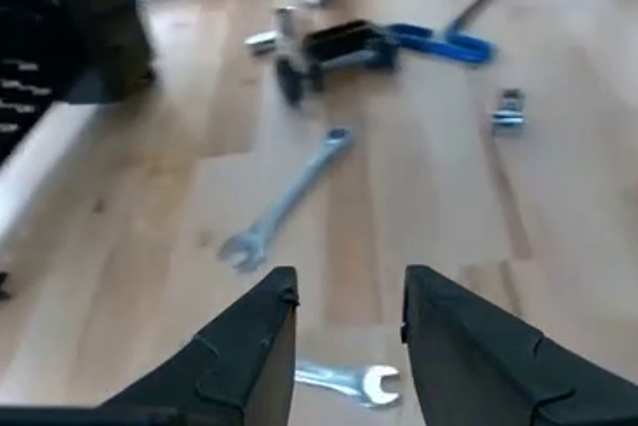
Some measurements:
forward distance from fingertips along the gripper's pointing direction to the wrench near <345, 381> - 0.134 m.
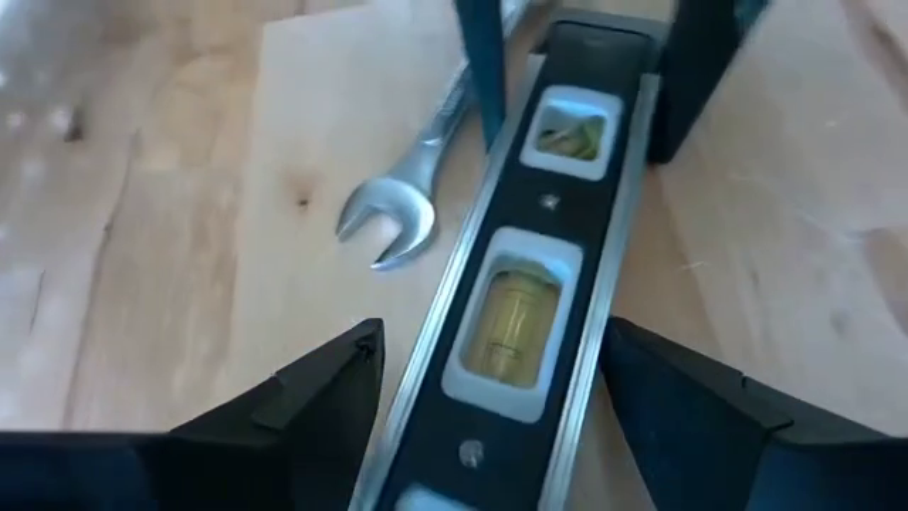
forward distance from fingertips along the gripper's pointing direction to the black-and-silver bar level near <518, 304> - 0.008 m.
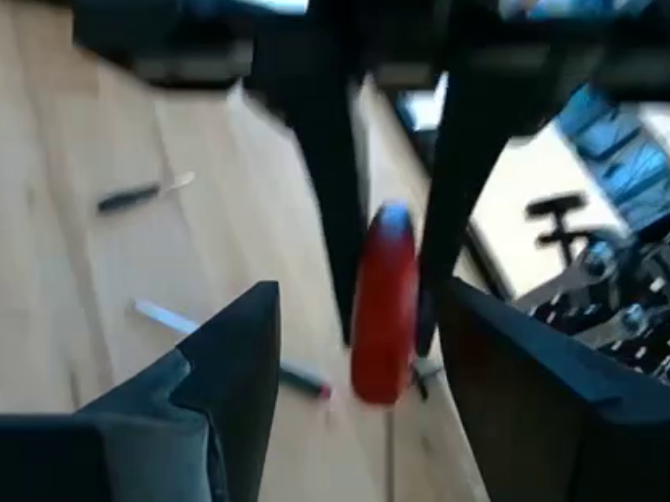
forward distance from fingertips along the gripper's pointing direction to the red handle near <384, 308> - 0.006 m.
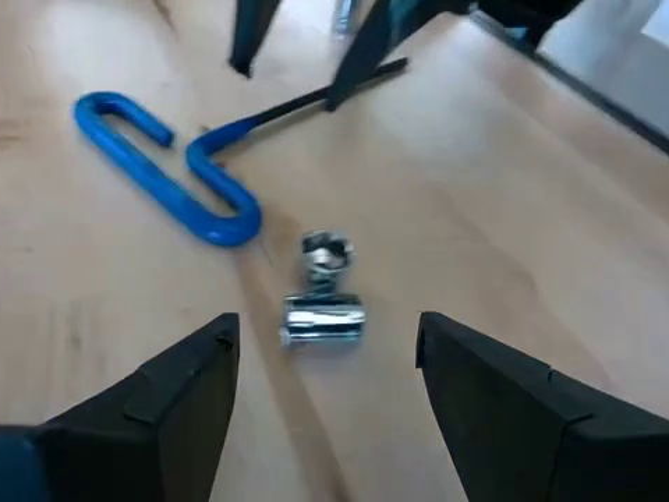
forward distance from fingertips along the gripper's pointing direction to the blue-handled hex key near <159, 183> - 0.064 m.
